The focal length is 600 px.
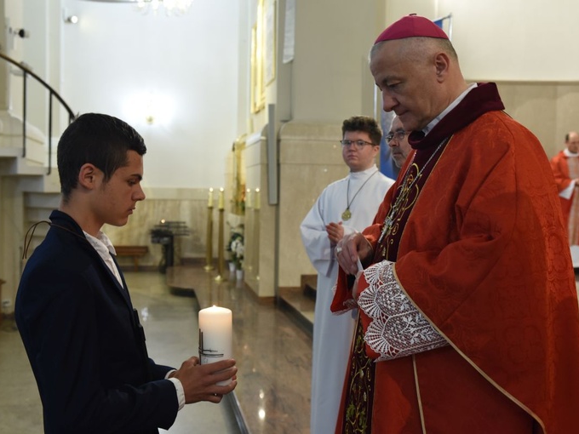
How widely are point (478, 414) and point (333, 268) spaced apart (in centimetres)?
192

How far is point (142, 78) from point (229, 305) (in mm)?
6684

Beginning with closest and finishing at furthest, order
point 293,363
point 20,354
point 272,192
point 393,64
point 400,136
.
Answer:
point 393,64
point 400,136
point 293,363
point 20,354
point 272,192

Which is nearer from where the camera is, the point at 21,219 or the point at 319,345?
the point at 319,345

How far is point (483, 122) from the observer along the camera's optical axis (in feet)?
4.79

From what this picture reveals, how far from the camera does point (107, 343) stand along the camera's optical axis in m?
1.29

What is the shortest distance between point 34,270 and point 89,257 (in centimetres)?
12

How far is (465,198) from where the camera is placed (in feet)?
4.50

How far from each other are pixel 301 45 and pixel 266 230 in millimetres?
2205

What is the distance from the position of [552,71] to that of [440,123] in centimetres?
785

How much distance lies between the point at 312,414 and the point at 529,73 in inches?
276

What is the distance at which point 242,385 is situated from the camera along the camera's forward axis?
13.6ft

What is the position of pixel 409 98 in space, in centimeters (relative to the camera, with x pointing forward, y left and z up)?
(150, -30, 30)

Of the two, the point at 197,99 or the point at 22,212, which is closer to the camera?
the point at 22,212

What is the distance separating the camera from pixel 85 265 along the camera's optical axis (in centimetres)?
125

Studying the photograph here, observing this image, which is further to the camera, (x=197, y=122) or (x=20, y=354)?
(x=197, y=122)

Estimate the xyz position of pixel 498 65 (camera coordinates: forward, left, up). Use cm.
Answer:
(853, -299, 217)

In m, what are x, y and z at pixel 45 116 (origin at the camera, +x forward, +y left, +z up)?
(10.78, 4.37, 1.81)

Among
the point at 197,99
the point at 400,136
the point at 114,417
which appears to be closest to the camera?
the point at 114,417

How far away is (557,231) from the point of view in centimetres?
136

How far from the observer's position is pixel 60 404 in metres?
1.16

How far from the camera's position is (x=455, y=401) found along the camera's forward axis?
1.37 m

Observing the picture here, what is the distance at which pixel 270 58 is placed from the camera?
806 centimetres
